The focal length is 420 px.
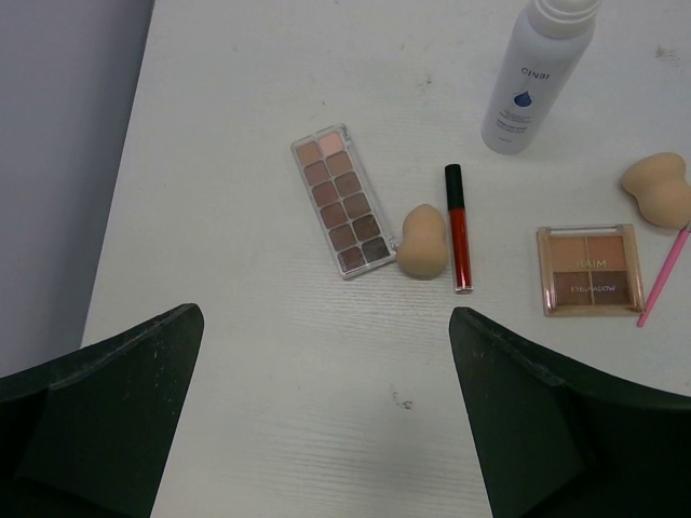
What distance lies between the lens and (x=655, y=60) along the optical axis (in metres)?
0.341

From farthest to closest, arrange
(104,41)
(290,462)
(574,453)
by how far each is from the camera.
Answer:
(104,41) → (290,462) → (574,453)

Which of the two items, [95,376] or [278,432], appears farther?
[278,432]

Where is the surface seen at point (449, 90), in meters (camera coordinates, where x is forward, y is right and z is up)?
(0.364, 0.094, 0.153)

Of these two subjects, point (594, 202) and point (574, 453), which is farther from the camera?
point (594, 202)

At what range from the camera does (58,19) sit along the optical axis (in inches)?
14.39

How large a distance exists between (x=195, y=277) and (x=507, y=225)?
0.862ft

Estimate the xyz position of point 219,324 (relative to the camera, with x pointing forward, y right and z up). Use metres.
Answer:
(0.352, -0.101, -0.049)

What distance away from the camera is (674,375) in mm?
292

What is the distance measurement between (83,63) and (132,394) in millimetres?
415

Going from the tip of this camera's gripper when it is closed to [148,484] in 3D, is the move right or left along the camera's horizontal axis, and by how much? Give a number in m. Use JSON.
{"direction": "left", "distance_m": 0.045}

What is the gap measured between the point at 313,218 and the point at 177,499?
24.9cm

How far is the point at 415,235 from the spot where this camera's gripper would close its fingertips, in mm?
178

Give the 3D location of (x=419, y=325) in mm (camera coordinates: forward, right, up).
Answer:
(326, 61, -46)

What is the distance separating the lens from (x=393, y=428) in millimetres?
314

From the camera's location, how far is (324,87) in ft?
1.259

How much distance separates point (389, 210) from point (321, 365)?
13.7 cm

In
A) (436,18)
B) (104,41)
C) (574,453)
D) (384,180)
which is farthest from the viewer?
(104,41)

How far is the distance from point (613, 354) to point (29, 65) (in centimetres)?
50.7

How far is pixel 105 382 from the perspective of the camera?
0.089 metres

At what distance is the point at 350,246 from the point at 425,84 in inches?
6.31

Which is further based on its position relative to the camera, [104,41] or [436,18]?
[104,41]

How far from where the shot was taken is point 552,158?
338 millimetres

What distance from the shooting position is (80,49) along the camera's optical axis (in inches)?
15.33

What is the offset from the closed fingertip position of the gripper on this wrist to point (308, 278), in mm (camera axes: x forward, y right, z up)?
(198, -21, 6)

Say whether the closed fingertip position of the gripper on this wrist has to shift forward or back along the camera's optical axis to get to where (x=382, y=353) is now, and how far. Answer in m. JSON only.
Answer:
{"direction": "forward", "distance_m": 0.177}

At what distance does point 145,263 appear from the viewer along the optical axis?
0.375 m
